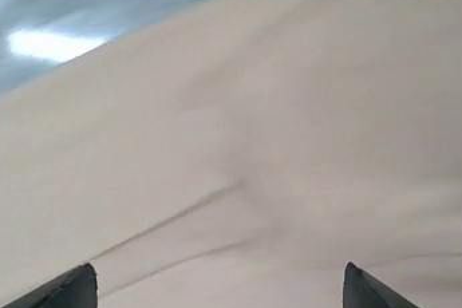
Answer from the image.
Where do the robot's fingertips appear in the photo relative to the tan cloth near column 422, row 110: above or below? Below
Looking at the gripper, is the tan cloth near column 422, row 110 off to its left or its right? Right
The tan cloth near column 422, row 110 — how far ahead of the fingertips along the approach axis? ~14.6 centimetres
